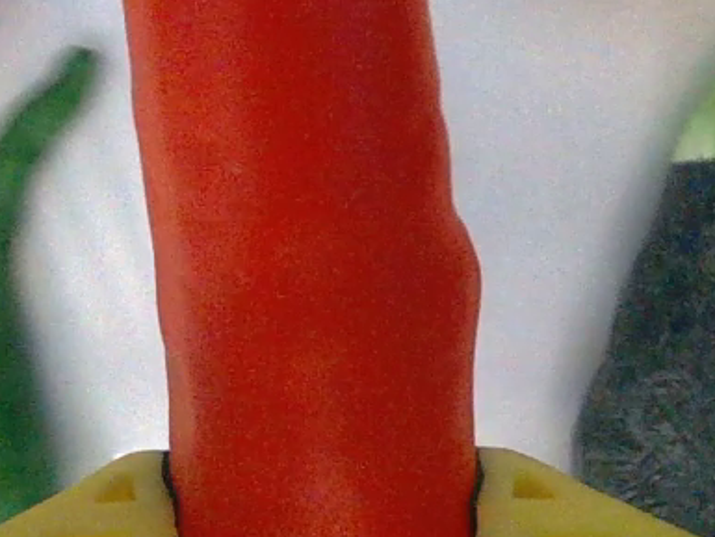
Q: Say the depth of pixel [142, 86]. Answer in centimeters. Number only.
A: 6.6
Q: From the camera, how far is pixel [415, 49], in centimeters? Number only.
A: 6.7
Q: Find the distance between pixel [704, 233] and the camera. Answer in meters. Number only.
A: 0.172
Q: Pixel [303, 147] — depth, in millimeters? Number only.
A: 64
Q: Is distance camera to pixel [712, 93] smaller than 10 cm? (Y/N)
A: N
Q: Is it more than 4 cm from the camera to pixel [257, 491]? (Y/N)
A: Y
